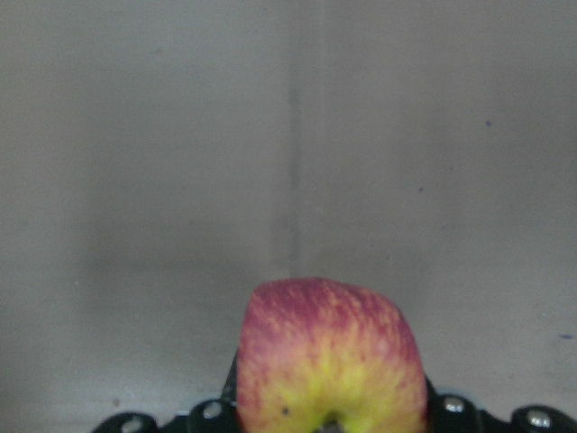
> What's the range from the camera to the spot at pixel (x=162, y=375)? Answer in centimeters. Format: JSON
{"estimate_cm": 19.6}
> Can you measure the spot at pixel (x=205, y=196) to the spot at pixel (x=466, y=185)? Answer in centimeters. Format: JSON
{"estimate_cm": 12.8}
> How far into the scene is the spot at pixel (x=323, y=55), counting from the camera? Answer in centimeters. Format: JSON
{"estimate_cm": 20.7}
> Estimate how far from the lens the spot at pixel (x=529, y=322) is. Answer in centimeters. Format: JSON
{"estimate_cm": 20.3}
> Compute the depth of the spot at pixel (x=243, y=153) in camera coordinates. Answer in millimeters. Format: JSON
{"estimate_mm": 204}
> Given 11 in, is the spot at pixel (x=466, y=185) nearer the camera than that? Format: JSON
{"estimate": true}
